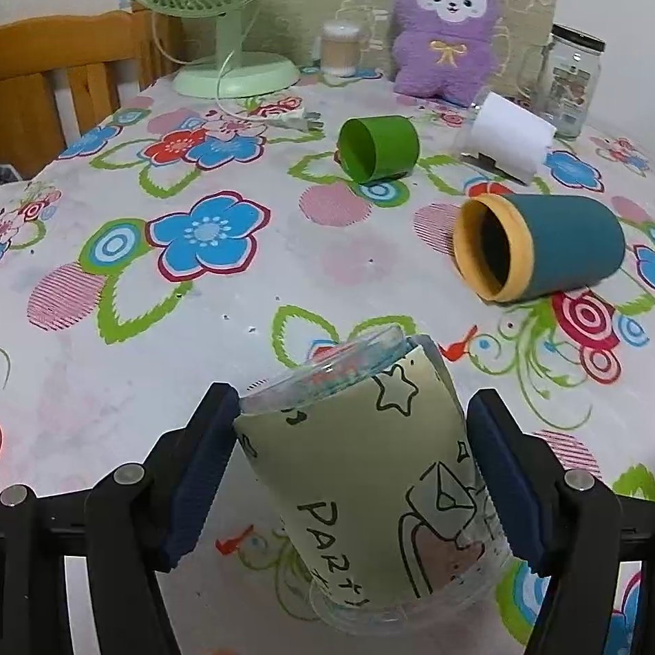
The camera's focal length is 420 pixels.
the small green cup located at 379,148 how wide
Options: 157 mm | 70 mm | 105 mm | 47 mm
70 mm
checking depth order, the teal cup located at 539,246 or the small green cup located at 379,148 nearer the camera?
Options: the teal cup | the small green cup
the teal cup
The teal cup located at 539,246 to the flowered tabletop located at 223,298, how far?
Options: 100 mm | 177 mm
177 mm
